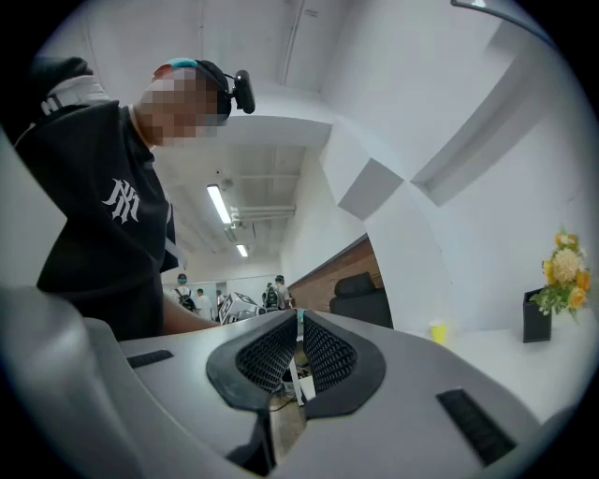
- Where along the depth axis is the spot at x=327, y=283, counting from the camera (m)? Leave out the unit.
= 2.00
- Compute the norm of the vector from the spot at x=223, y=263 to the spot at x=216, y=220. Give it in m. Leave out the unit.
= 2.17
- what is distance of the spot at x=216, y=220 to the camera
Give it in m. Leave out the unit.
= 3.58
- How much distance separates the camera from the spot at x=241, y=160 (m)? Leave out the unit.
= 2.12
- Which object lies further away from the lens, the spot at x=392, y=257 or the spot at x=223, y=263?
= spot at x=223, y=263
